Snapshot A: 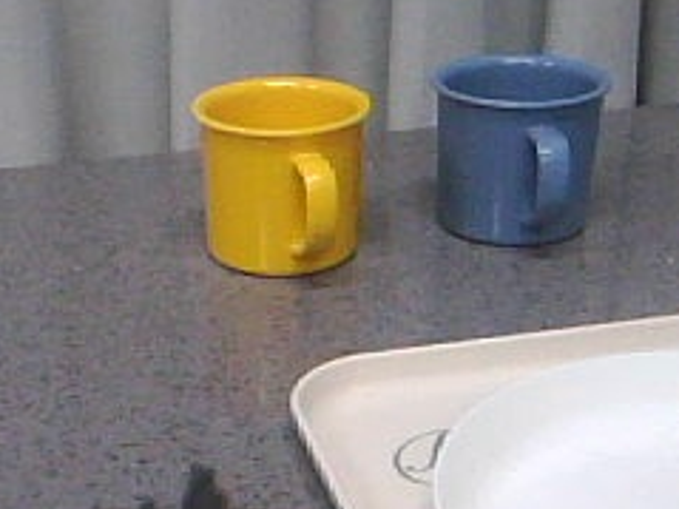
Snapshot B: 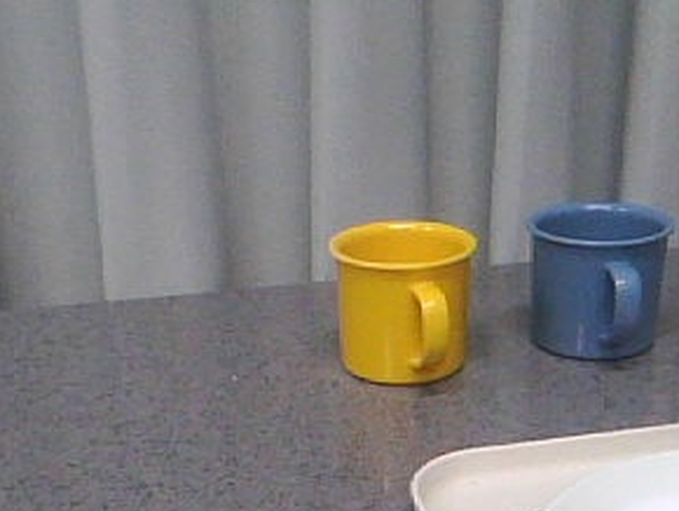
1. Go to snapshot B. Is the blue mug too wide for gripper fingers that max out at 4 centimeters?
Yep.
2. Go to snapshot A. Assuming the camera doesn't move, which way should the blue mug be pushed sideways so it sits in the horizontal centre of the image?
Left.
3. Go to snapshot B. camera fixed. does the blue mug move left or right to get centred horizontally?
Left.
